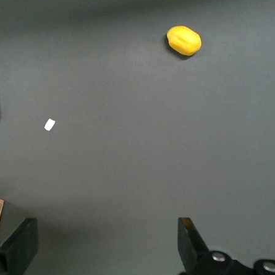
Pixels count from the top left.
**Question:** what depth is the lemon near (183, 40) at
Round it.
**Answer:** 21in.

**Question:** How big is the lemon near (183, 40) along its longest side? Round it.
**Answer:** 3in.

